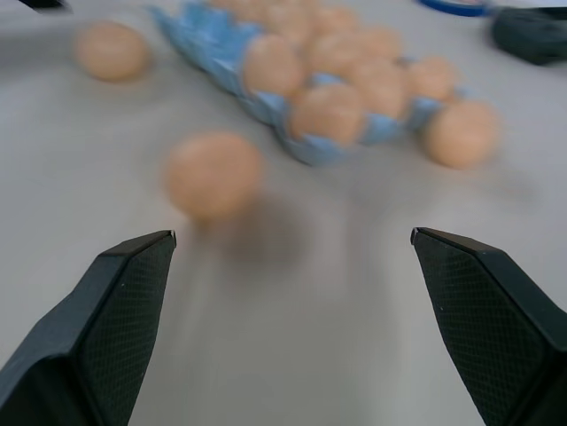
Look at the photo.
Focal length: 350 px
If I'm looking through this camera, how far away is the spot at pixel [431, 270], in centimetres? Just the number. 9.5
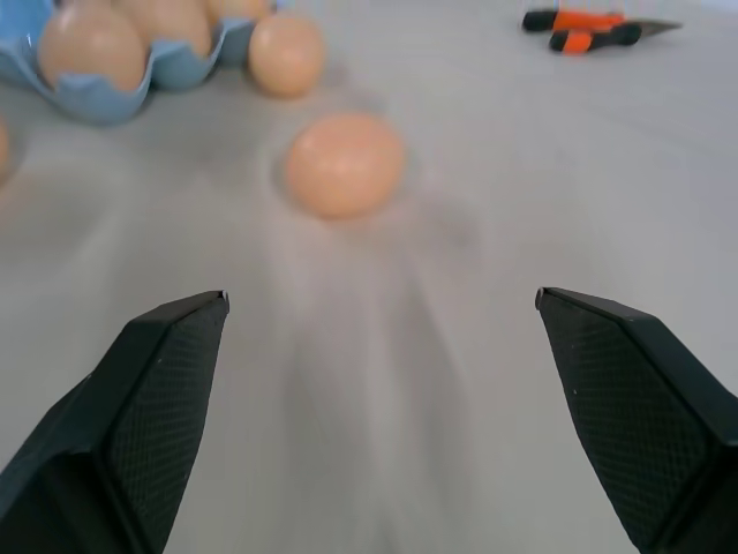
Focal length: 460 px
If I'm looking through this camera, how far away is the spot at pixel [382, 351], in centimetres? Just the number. 15.2
